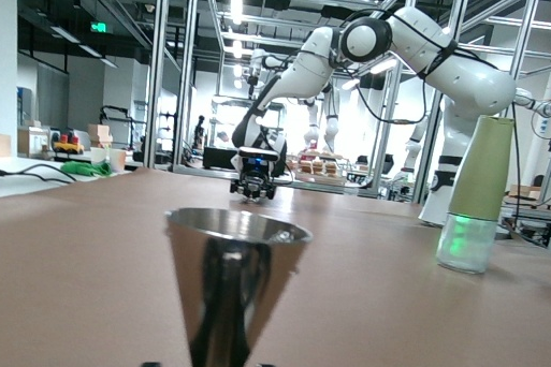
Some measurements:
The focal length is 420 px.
Operator: How much length does the bottle have?
Robot: 23.0 cm
